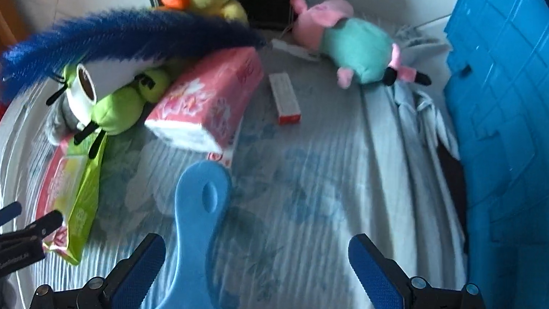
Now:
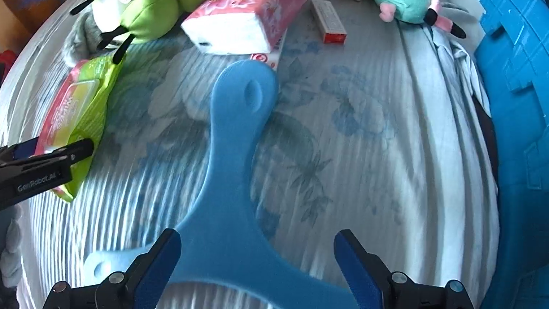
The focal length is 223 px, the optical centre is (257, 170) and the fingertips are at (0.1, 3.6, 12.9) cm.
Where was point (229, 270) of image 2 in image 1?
out of view
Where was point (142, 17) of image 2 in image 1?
[109, 116]
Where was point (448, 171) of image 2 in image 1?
[400, 241]
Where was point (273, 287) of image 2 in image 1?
out of view
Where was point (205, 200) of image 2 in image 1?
[177, 288]
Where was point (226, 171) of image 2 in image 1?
[192, 264]
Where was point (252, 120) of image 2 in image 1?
[210, 220]
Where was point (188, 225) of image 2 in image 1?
[165, 306]
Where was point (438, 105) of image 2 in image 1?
[393, 175]
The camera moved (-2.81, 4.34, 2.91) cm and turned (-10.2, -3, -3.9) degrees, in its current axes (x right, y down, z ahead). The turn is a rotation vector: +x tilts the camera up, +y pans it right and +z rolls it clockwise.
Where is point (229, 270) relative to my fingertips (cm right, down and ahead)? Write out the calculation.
Same point in image 1: out of view, so can't triangulate
Depth by eye ≈ 13.4 cm
Right of the camera ≈ -1.8 cm
Down from the camera ≈ 6.5 cm
Offset = (right, down, depth) - fingertips = (-1.8, 6.5, 13.4) - (0.1, 3.6, 12.9) = (-1.9, 2.9, 0.5) cm
Would closing now pinch that exact spot? no
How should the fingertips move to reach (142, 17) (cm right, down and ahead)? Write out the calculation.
Same point in image 1: (109, 116)
Lens distortion: too large to triangulate
Depth by eye ≈ 15.0 cm
Right of the camera ≈ -10.6 cm
Down from the camera ≈ -14.1 cm
Offset = (right, down, depth) - fingertips = (-10.6, -14.1, 15.0) - (0.1, 3.6, 12.9) = (-10.7, -17.7, 2.1) cm
Would closing now pinch that exact spot? no
